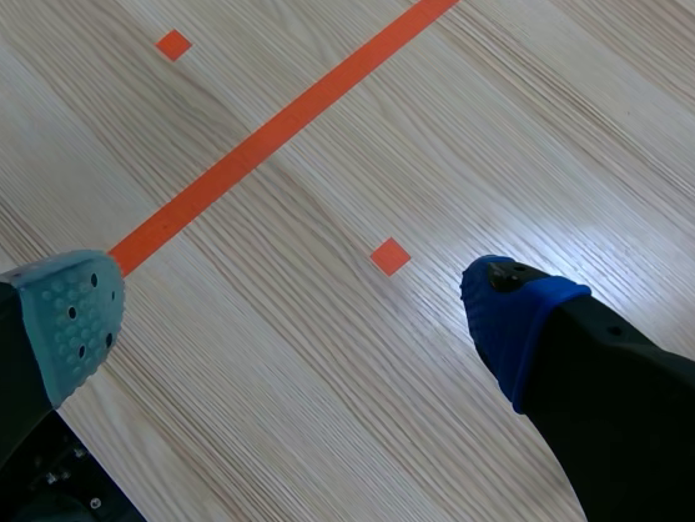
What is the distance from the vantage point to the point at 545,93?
0.361m

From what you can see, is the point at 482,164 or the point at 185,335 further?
the point at 482,164

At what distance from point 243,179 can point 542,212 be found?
0.204 meters

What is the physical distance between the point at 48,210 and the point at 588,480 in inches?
13.17

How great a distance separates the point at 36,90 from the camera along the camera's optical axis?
1.088 ft

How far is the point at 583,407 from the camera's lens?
0.085m

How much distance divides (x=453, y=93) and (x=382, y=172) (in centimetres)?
8.4

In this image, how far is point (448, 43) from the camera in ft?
1.201

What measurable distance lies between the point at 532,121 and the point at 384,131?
0.356 feet

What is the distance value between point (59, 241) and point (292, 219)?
0.150 metres

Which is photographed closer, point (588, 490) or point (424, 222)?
point (588, 490)

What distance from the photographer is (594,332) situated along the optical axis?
3.25 inches

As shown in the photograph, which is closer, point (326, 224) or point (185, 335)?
point (185, 335)

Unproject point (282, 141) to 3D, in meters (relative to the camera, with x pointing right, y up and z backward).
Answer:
(-0.045, 0.082, -0.335)

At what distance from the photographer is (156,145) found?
0.327 m

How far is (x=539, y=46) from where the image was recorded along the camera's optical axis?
37.1 cm

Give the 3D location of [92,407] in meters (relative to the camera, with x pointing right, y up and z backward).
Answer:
(-0.150, -0.086, -0.282)

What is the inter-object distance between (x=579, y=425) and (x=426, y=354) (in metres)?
0.222

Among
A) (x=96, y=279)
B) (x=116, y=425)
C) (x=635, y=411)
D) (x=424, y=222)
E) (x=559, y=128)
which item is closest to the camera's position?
(x=635, y=411)

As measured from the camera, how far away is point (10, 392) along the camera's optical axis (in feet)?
0.283

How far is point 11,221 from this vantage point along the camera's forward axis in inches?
12.08

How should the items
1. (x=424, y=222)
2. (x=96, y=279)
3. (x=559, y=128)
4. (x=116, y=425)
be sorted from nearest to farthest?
(x=96, y=279), (x=116, y=425), (x=424, y=222), (x=559, y=128)

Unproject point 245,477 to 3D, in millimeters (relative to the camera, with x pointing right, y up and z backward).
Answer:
(-59, -125, -279)
